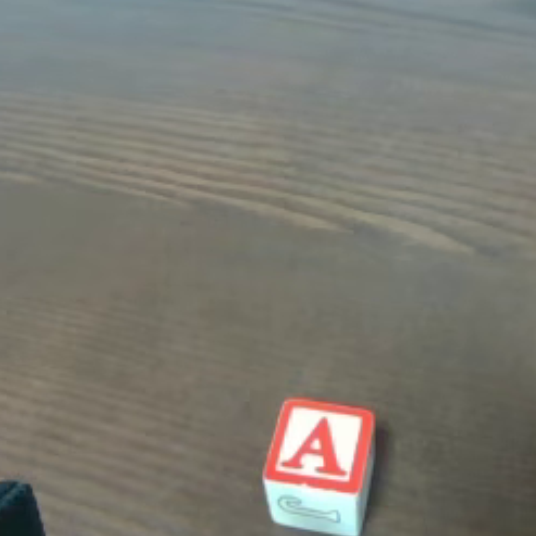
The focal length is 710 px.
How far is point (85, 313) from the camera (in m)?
0.30
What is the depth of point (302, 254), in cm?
32.1
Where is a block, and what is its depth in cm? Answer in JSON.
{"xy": [317, 476], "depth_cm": 21.2}
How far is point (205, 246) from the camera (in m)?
0.33
